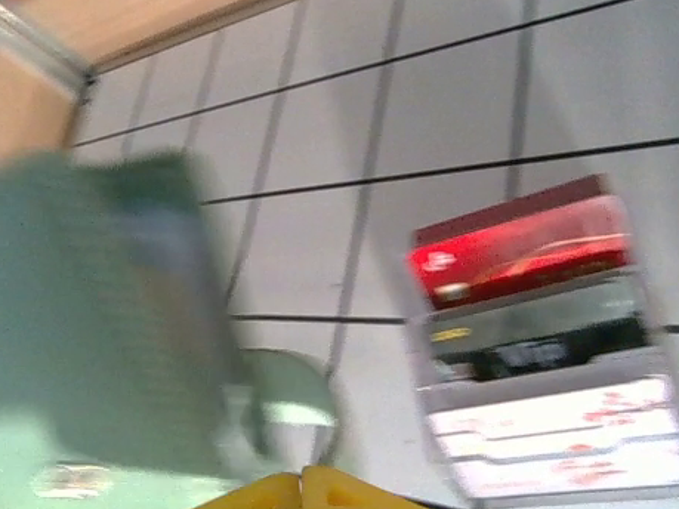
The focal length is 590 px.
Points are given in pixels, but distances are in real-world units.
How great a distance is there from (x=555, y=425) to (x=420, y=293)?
83 millimetres

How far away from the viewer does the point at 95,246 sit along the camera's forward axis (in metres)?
0.078

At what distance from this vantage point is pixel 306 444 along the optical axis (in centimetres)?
35.3

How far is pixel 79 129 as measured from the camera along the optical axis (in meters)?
0.669

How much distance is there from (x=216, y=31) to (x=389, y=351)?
0.401 metres

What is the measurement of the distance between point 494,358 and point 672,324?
0.279 ft

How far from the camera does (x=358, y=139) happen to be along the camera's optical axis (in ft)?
1.415

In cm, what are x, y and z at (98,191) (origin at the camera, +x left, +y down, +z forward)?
(3.6, -0.9, 8.5)

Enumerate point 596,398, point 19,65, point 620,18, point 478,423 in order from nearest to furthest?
point 596,398 < point 478,423 < point 620,18 < point 19,65

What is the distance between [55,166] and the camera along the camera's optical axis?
7.4cm

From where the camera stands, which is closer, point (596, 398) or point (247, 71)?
point (596, 398)

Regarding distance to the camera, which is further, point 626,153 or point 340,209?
point 340,209

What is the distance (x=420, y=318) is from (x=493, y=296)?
35 mm

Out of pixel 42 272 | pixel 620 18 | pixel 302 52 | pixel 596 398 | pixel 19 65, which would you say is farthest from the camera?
pixel 19 65

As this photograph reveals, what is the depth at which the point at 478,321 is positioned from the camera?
10.61 inches

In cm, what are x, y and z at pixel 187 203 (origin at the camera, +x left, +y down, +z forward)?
(2.5, -0.8, 9.5)

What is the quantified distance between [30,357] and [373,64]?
411 millimetres

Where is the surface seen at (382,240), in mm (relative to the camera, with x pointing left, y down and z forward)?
(-27, -9, 385)

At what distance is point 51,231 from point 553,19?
1.256 ft

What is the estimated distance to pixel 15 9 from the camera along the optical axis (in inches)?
26.08

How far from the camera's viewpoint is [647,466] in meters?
0.250

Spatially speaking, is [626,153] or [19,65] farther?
[19,65]

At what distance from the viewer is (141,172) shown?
0.308 ft
